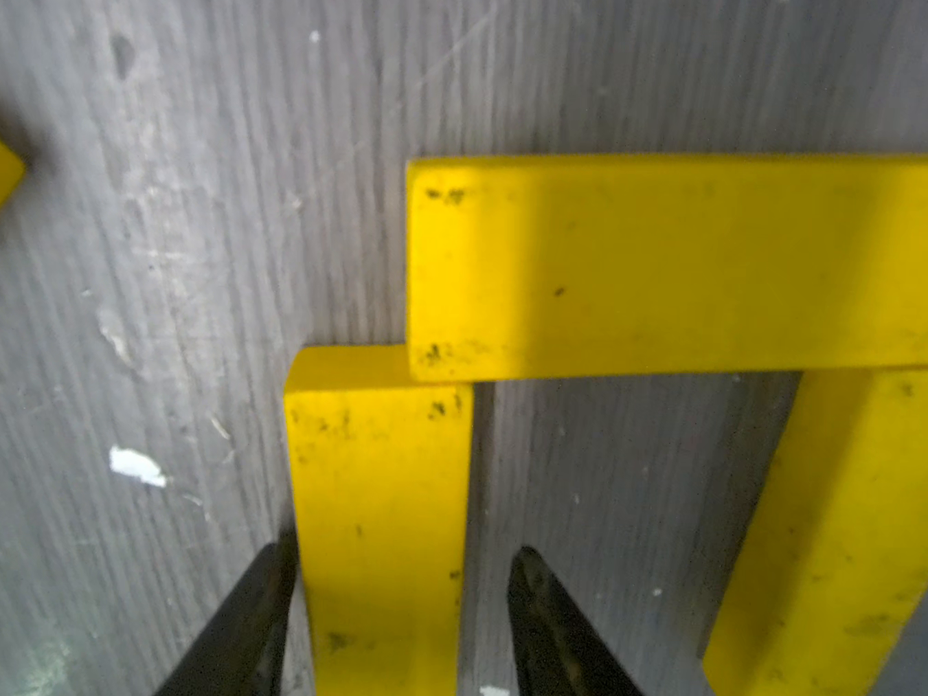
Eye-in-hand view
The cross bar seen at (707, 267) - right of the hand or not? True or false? true
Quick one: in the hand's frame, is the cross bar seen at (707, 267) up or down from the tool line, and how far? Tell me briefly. Offset is 0.063 meters up.
